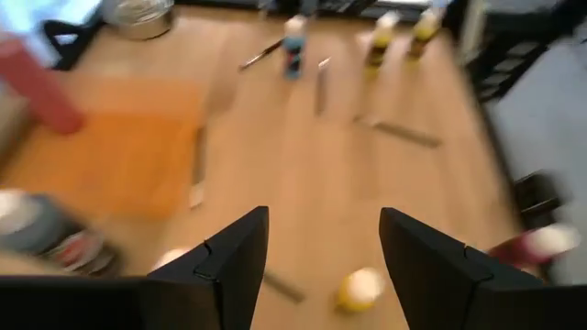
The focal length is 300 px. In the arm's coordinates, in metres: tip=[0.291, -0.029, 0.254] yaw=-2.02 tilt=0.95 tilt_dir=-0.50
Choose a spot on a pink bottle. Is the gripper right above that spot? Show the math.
Pink bottle: pixel (533, 247)
Spot straight below the gripper: (290, 320)
Gap right in the image ~ 0.252 m
Gap up in the image ~ 0.060 m
Image right, in the arm's axes = (cos(yaw), sin(yaw)) = (cos(-2.02), sin(-2.02)) = (-0.434, -0.901)
Image up, in the arm's axes = (-sin(yaw), cos(yaw)) = (0.901, -0.434)
Move = gap right * image right + gap up * image up = 0.252 * (-0.434, -0.901) + 0.060 * (0.901, -0.434) = (-0.055, -0.253) m
New position = tip + move = (0.291, -0.029) + (-0.055, -0.253) = (0.236, -0.282) m
Length of the move = sqrt((-0.055)**2 + (-0.253)**2) = 0.259 m
Lined up (within 0.02 m)? 0.259 >= 0.02, so no
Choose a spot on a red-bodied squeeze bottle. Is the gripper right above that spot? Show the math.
Red-bodied squeeze bottle: pixel (29, 79)
Spot straight below the gripper: (290, 320)
Gap right in the image ~ -0.327 m
Gap up in the image ~ 0.245 m
Image right, in the arm's axes = (cos(yaw), sin(yaw)) = (cos(-2.02), sin(-2.02)) = (-0.434, -0.901)
Image up, in the arm's axes = (-sin(yaw), cos(yaw)) = (0.901, -0.434)
Move = gap right * image right + gap up * image up = -0.327 * (-0.434, -0.901) + 0.245 * (0.901, -0.434) = (0.363, 0.188) m
New position = tip + move = (0.291, -0.029) + (0.363, 0.188) = (0.654, 0.159) m
Length of the move = sqrt(0.363**2 + 0.188**2) = 0.409 m
Lined up (within 0.02 m)? 0.409 >= 0.02, so no
